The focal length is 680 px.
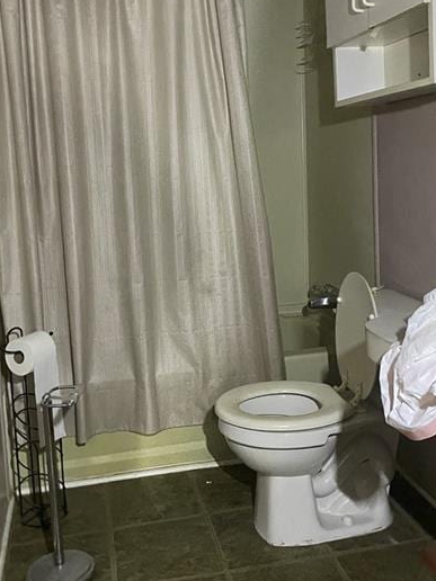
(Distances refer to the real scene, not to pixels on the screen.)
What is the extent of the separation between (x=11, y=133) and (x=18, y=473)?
1.22 metres

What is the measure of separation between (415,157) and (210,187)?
0.76 m

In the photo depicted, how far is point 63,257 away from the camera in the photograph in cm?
246

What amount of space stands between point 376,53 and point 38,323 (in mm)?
1513

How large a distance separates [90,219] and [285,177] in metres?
1.03

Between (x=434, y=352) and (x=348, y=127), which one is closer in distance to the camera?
(x=434, y=352)

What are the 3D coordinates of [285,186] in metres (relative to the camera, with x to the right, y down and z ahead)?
(0.31, -0.48, 3.10)

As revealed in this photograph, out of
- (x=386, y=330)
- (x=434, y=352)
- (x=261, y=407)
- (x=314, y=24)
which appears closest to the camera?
(x=434, y=352)

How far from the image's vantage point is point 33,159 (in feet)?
7.82

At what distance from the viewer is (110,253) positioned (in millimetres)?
2504

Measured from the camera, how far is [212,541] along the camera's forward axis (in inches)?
88.7

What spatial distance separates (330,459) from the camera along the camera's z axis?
2.29 meters

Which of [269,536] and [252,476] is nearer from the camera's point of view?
[269,536]

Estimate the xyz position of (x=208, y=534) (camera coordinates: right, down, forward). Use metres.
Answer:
(-0.03, 0.79, 2.29)

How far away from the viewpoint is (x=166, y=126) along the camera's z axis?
2.46 m

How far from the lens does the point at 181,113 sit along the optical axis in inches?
97.3

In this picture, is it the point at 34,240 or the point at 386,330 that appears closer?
the point at 386,330

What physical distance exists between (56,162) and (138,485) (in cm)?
124

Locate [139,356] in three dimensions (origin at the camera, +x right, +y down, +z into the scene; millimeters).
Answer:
(-294, 243, 2562)

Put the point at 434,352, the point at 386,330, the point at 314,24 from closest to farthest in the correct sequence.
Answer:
the point at 434,352 < the point at 386,330 < the point at 314,24

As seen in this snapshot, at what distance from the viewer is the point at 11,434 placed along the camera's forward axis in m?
2.53

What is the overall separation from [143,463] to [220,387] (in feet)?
1.36

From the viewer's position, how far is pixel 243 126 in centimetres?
248
